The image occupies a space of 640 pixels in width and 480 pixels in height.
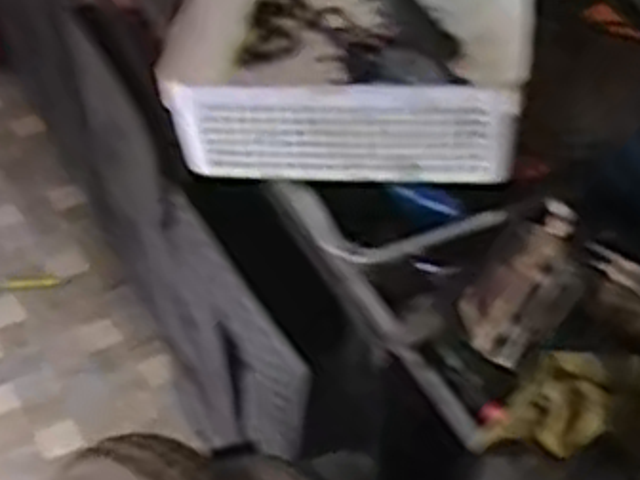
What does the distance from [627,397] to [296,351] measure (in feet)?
1.194

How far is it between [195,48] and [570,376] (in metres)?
0.366

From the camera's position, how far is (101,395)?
1.871 m

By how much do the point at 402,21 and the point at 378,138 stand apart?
24.6 cm

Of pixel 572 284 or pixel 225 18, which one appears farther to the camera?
pixel 225 18

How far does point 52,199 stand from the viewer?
87.94 inches

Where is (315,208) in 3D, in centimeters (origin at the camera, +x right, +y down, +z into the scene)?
(-0.3, -2.2, 82.9)

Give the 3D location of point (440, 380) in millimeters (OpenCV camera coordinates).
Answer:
(81, 93, 782)

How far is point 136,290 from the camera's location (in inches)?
78.46

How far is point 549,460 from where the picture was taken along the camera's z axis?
27.34 inches

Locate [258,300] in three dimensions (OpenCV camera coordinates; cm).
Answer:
(-5.5, 5.4, 106.5)

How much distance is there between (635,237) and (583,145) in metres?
0.122

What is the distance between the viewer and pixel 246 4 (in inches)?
37.68

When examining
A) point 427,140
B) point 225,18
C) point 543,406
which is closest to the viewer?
point 543,406

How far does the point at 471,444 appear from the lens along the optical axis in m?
0.742

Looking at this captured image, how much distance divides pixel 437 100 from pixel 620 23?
0.296 metres

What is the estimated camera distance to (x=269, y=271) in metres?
1.041

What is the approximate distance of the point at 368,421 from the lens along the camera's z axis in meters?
1.018

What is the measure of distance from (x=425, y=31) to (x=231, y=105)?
0.287 meters

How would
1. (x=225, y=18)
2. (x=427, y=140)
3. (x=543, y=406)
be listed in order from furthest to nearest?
1. (x=225, y=18)
2. (x=427, y=140)
3. (x=543, y=406)

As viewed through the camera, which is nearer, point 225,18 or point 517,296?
point 517,296

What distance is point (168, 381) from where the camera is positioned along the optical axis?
1.838m
